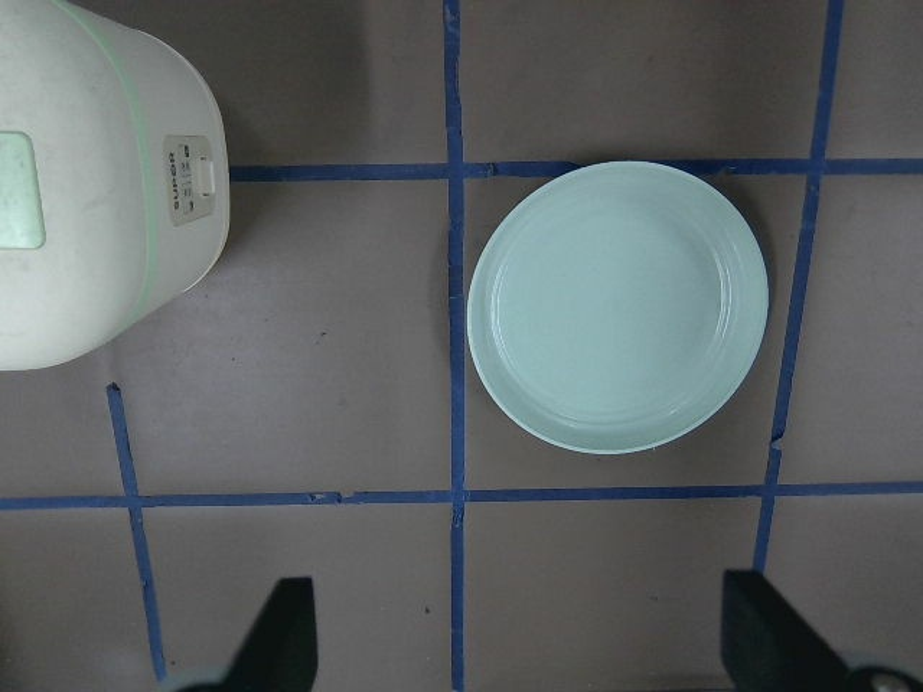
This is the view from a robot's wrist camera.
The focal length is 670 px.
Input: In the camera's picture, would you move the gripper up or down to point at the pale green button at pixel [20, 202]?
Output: up
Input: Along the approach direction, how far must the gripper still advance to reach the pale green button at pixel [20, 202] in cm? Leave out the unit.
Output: 11.1
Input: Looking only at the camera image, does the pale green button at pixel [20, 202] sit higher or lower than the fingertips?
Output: higher
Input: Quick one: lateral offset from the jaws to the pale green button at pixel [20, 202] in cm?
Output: 18.7 left
